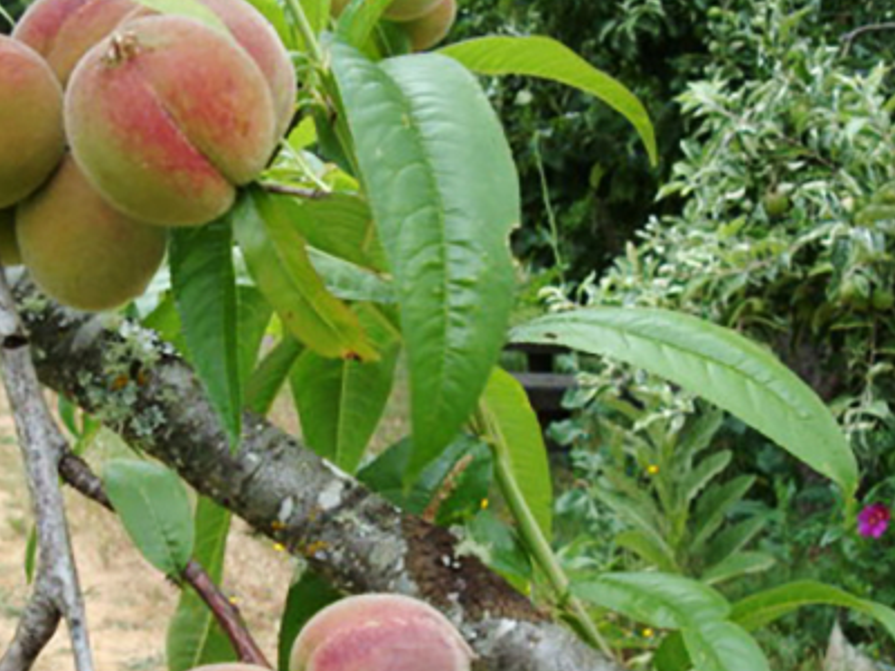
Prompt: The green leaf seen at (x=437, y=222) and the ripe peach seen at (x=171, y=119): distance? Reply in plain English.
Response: About 0.083 meters.

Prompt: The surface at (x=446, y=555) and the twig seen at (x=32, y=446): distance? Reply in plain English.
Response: About 0.187 meters.

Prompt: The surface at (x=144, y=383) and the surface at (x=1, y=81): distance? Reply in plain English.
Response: About 0.139 meters.

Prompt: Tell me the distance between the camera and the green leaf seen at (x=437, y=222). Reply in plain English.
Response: The camera is 0.520 meters from the green leaf seen at (x=437, y=222).

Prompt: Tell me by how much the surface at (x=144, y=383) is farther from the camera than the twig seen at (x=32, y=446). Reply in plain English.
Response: 0.162 meters.

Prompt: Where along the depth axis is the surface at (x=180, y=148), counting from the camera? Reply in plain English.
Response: Roughly 0.542 meters from the viewpoint.

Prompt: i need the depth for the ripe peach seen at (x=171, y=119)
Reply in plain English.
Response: 0.537 meters from the camera.

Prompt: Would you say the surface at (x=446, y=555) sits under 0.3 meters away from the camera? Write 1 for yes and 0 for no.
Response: 0

